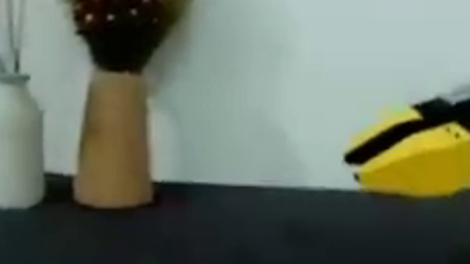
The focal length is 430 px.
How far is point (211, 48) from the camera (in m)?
0.572
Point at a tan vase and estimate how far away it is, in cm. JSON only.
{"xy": [111, 179], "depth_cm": 42.1}
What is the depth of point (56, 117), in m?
0.565
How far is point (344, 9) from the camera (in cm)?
58.0
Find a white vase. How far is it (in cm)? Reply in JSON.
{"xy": [11, 172], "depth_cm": 39.3}
